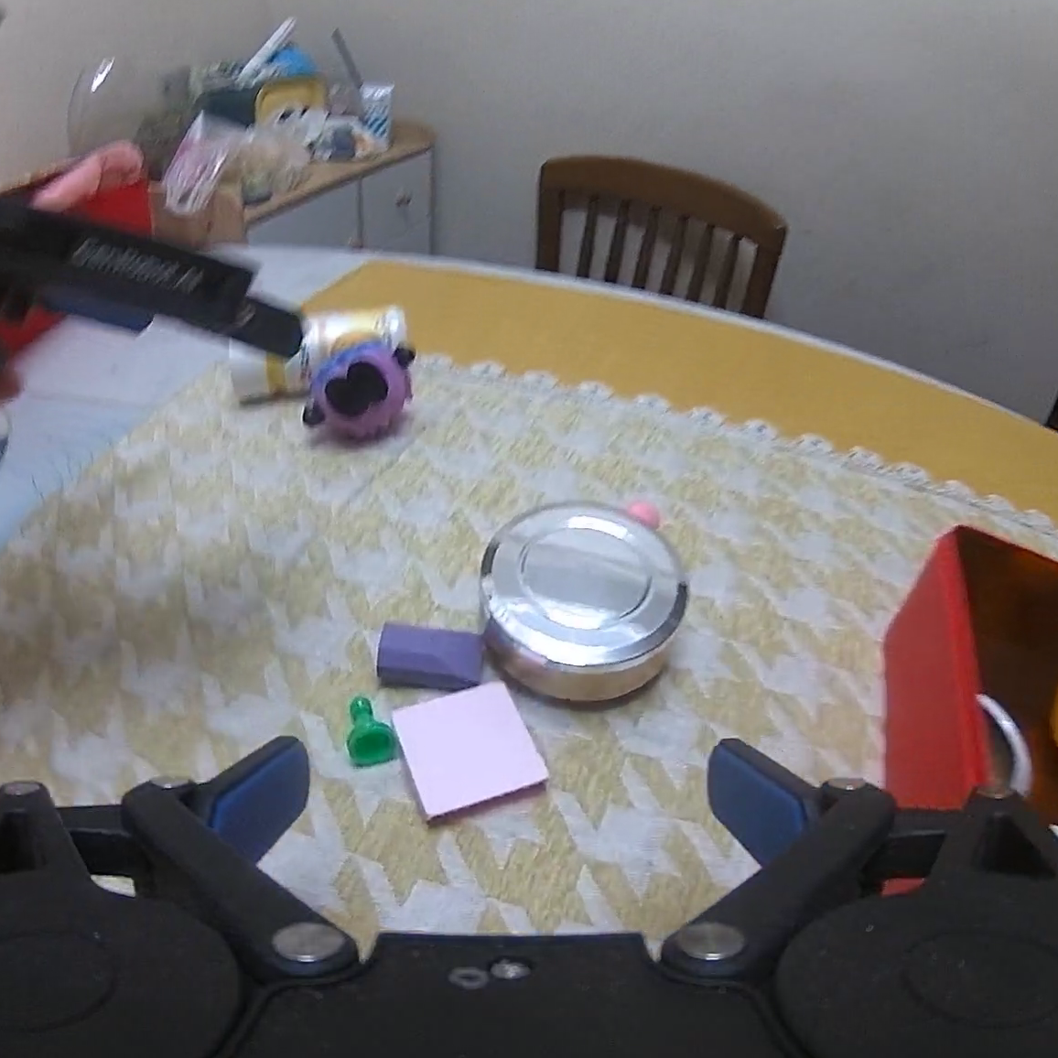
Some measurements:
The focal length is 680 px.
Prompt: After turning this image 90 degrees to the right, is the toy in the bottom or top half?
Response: top

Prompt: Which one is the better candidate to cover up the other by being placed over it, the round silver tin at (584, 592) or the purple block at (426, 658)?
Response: the round silver tin

